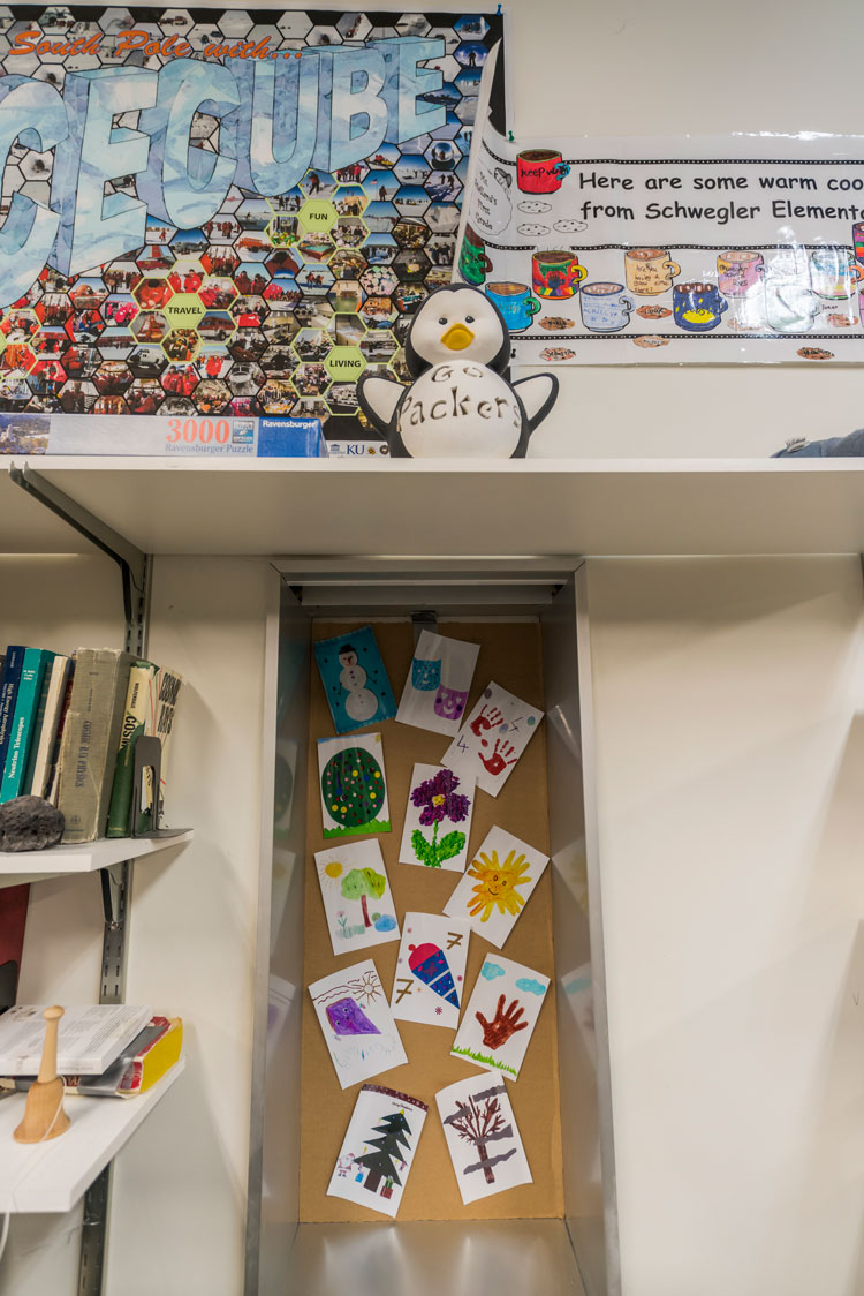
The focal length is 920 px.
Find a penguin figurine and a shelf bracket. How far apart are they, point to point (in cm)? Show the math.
Penguin figurine: at (456, 385), depth ≈ 101.0 cm
Shelf bracket: at (101, 541), depth ≈ 111.9 cm
Offset across the image ≈ 45.5 cm
Depth offset = 111.9 - 101.0 = 10.9 cm
Distance = √(offset across the image² + depth offset²) = √(45.5² + 10.9²) = 46.8 cm
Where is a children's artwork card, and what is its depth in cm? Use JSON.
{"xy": [378, 1150], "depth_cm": 123.6}
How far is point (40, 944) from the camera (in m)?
1.154
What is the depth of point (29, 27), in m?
1.359
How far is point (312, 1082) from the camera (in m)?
1.266
